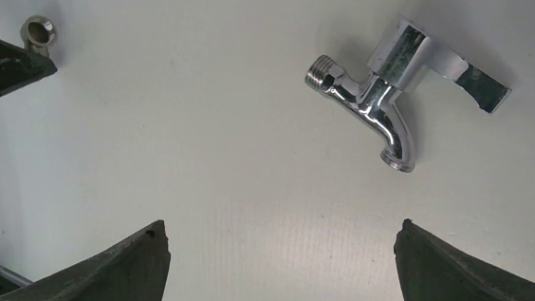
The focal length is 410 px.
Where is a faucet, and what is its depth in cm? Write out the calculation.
Position in the image: (410, 52)
Opposite edges: (366, 123), (445, 45)
Size in pixels = sqrt((445 - 366)**2 + (123 - 45)**2) = 111 px
Physical size ~ 5.3 cm
Depth = focal length * physical size / size in pixels = 410 * 5.3 / 111 = 19.6 cm
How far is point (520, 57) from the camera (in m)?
0.193
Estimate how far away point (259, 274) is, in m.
0.300
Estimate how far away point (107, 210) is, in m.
0.382
